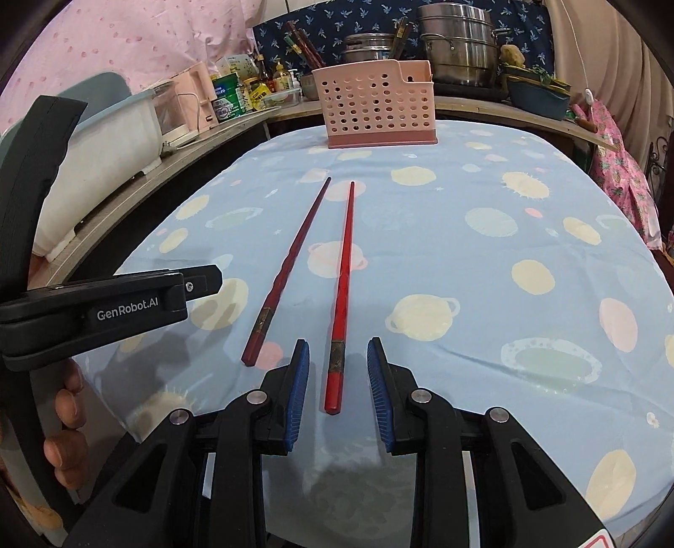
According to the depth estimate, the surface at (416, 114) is 331 mm from the camera.
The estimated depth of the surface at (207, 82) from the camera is 540 mm.
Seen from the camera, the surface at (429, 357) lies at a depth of 127 mm.
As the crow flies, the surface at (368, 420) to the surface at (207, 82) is 898 mm.
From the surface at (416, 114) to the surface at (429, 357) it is 371 mm.
